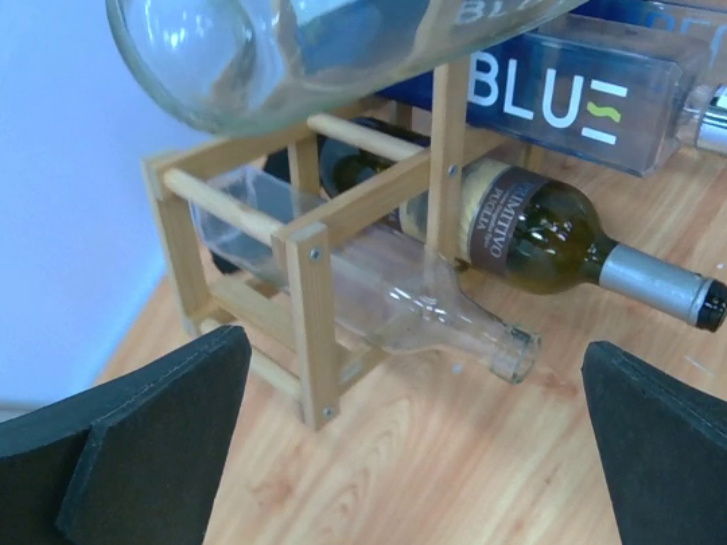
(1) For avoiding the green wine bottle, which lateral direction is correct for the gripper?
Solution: left
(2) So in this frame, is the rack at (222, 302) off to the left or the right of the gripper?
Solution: left
